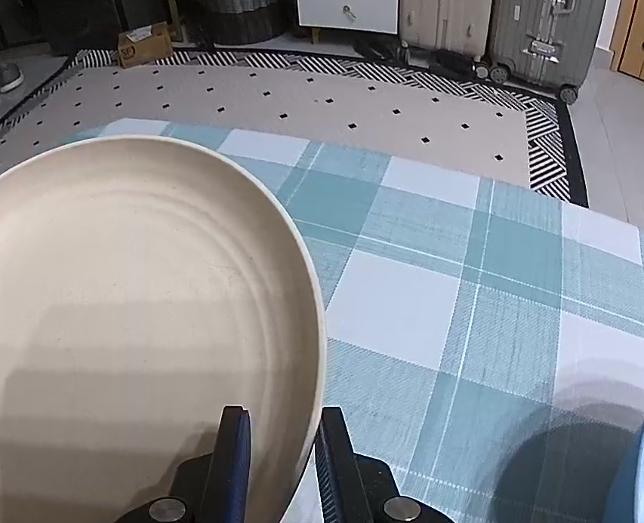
Input: what depth is the point at 469,436 at
Output: 24.5 centimeters
Input: Does the camera see the point at 562,389 at a greater distance than the point at 294,416? Answer yes or no.
Output: yes
Input: In terms of distance to the camera, which is greater: the point at 209,498 or the point at 192,413?
Output: the point at 192,413
Input: How far is the point at 24,463 from where the picture was taken?
Output: 13.1 centimeters
